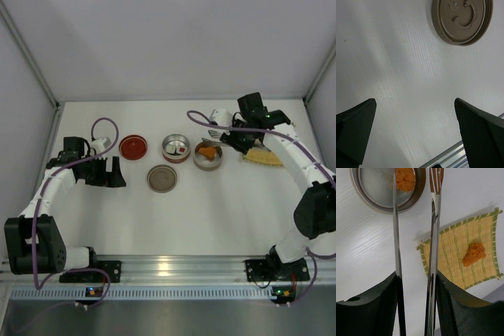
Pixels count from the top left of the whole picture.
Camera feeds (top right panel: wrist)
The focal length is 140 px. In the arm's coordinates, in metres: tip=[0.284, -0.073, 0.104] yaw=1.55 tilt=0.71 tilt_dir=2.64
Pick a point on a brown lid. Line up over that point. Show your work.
Brown lid: pixel (462, 19)
Where the gripper would land: (394, 83)
Gap right in the picture ≈ 0.125 m
Gap up in the picture ≈ 0.106 m
Picture right, in the arm's axes = (cos(yaw), sin(yaw)) = (cos(1.55), sin(1.55)) = (0.021, 1.000)
Picture up, in the arm's axes = (-sin(yaw), cos(yaw)) = (-1.000, 0.021)
Move = gap right * picture right + gap up * picture up = 0.125 * (0.021, 1.000) + 0.106 * (-1.000, 0.021) = (-0.103, 0.127) m
Target = tip + move = (0.284, -0.073) + (-0.103, 0.127) = (0.181, 0.054) m
Length of the move = sqrt((-0.103)^2 + 0.127^2) = 0.164 m
Lined up before the move (within 0.02 m)? 0.164 >= 0.02, so no
